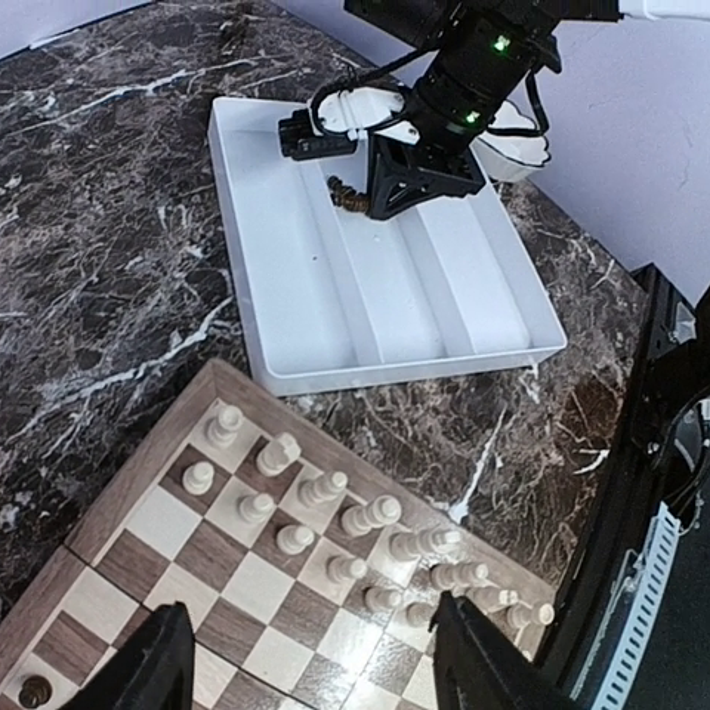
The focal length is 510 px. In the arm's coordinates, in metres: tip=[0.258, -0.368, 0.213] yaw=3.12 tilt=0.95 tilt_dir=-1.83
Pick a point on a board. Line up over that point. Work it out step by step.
Board: at (290, 639)
Where the gripper would land: (208, 612)
Offset right in the image ≈ 0.044 m
Offset up in the image ≈ -0.015 m
Image right, in the arm's axes = (cos(yaw), sin(yaw)) = (cos(3.12), sin(3.12)) = (-1.000, 0.022)
Image up, in the arm's axes = (-sin(yaw), cos(yaw)) = (-0.022, -1.000)
Move = offset right · image right + offset up · image up = 0.044 · (-1.000, 0.022) + (-0.015) · (-0.022, -1.000) = (-0.044, 0.016) m
Goal = tip + move = (0.258, -0.368) + (-0.044, 0.016) = (0.214, -0.352) m
Distance to move = √((-0.044)² + 0.016²) = 0.047 m
Lined up to begin with (within 0.02 m)? 0.047 ≥ 0.02, so no
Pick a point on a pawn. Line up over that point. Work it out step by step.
Pawn: at (280, 451)
Where the gripper would land: (208, 612)
Offset right in the image ≈ 0.030 m
Offset up in the image ≈ 0.083 m
Image right, in the arm's axes = (cos(yaw), sin(yaw)) = (cos(3.12), sin(3.12)) = (-1.000, 0.022)
Image up, in the arm's axes = (-sin(yaw), cos(yaw)) = (-0.022, -1.000)
Move = offset right · image right + offset up · image up = 0.030 · (-1.000, 0.022) + 0.083 · (-0.022, -1.000) = (-0.032, -0.082) m
Goal = tip + move = (0.258, -0.368) + (-0.032, -0.082) = (0.226, -0.450) m
Distance to move = √((-0.032)² + (-0.082)²) = 0.088 m
Lined up to begin with (within 0.02 m)? 0.088 ≥ 0.02, so no
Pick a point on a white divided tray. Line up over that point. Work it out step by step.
White divided tray: at (431, 292)
Where the gripper would land: (208, 612)
Offset right in the image ≈ 0.166 m
Offset up in the image ≈ 0.239 m
Image right, in the arm's axes = (cos(yaw), sin(yaw)) = (cos(3.12), sin(3.12)) = (-1.000, 0.022)
Image up, in the arm's axes = (-sin(yaw), cos(yaw)) = (-0.022, -1.000)
Move = offset right · image right + offset up · image up = 0.166 · (-1.000, 0.022) + 0.239 · (-0.022, -1.000) = (-0.171, -0.235) m
Goal = tip + move = (0.258, -0.368) + (-0.171, -0.235) = (0.087, -0.603) m
Distance to move = √((-0.171)² + (-0.235)²) = 0.291 m
Lined up to begin with (within 0.02 m)? 0.291 ≥ 0.02, so no
